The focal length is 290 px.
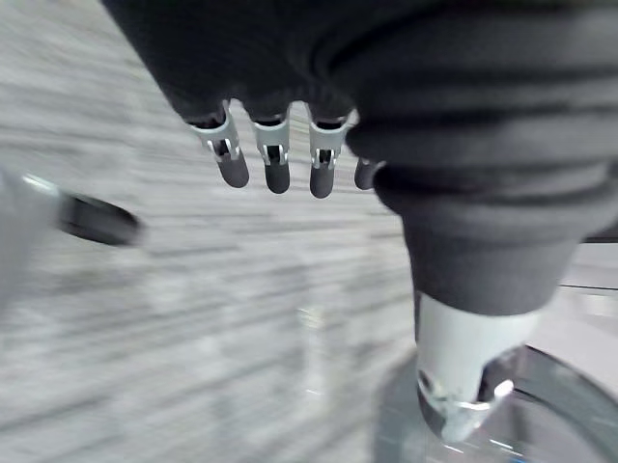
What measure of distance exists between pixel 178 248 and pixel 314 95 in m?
0.595

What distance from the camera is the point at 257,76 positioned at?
78 mm

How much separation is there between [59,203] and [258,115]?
161 millimetres

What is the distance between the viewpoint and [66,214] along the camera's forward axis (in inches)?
7.48

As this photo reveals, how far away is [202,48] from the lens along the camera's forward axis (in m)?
0.074

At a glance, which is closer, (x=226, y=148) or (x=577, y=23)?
(x=577, y=23)

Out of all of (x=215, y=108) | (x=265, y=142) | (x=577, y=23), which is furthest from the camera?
(x=265, y=142)

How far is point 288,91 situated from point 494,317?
7.7 cm

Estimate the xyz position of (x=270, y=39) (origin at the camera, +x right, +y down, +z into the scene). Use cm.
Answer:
(-1.0, -4.5, 6.6)

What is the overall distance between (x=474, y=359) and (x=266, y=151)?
0.140 meters

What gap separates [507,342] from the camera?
0.217ft

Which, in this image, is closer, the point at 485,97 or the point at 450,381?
the point at 485,97

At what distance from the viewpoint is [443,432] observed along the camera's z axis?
0.089 meters

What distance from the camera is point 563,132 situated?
0.047m

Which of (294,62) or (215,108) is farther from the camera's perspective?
(215,108)

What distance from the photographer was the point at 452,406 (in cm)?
8.2

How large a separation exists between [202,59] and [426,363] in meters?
0.101

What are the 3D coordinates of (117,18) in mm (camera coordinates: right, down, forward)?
(-49, -55, 72)

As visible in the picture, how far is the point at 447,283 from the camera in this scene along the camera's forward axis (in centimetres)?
6.1

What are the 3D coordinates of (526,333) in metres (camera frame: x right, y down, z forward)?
(0.048, 0.021, 0.066)

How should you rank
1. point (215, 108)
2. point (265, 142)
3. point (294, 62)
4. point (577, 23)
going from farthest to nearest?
1. point (265, 142)
2. point (215, 108)
3. point (294, 62)
4. point (577, 23)

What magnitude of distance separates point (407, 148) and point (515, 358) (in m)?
0.057

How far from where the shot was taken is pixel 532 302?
0.061 metres
